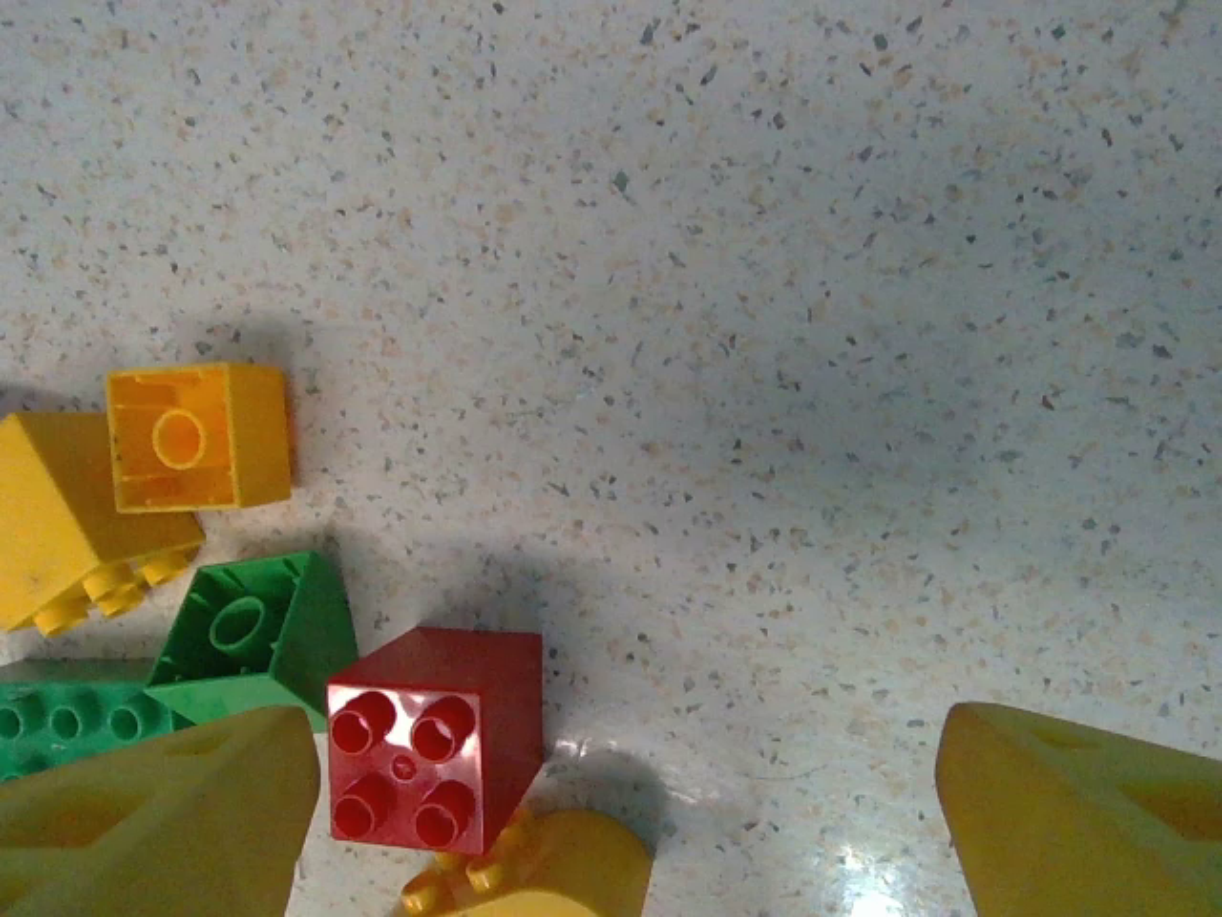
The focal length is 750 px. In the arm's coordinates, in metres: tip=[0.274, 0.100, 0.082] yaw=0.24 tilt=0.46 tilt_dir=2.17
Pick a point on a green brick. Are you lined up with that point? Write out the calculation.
Green brick: at (260, 635)
Spot straight below the gripper: (680, 614)
Error right in the image: about -0.089 m
Error up in the image: about -0.003 m
Image right, in the arm's axes = (cos(yaw), sin(yaw)) = (cos(0.24), sin(0.24)) = (0.971, 0.238)
Image up, in the arm's axes = (-sin(yaw), cos(yaw)) = (-0.238, 0.971)
Move = error right * image right + error up * image up = -0.089 * (0.971, 0.238) + (-0.003) * (-0.238, 0.971) = (-0.086, -0.024) m
New position = tip + move = (0.274, 0.100) + (-0.086, -0.024) = (0.188, 0.076) m
Length of the move = sqrt((-0.086)^2 + (-0.024)^2) = 0.089 m
Lined up (within 0.02 m)? 0.089 >= 0.02, so no
